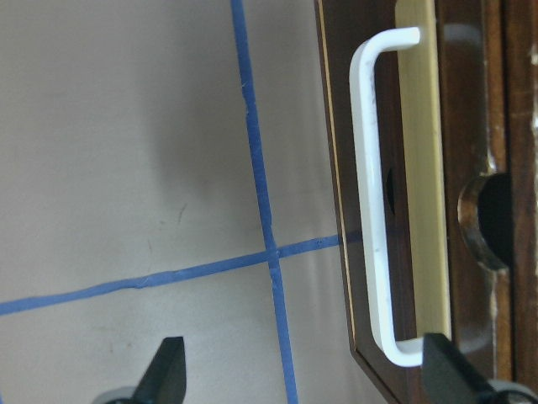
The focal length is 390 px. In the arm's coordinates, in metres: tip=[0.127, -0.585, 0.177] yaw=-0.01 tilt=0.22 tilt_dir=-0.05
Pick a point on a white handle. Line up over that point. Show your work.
White handle: at (402, 353)
Where the gripper would land: (240, 245)
Offset right in the image ≈ 0.062 m
Offset up in the image ≈ -0.026 m
Image right, in the arm's axes = (cos(yaw), sin(yaw)) = (cos(-0.01), sin(-0.01)) = (1.000, -0.010)
Image up, in the arm's axes = (-sin(yaw), cos(yaw)) = (0.010, 1.000)
Move = offset right × image right + offset up × image up = 0.062 × (1.000, -0.010) + (-0.026) × (0.010, 1.000) = (0.062, -0.027) m
Target = tip + move = (0.127, -0.585) + (0.062, -0.027) = (0.189, -0.612) m
Distance to move = √(0.062² + (-0.027)²) = 0.068 m
Lined up already (within 0.02 m)? 0.068 ≥ 0.02, so no
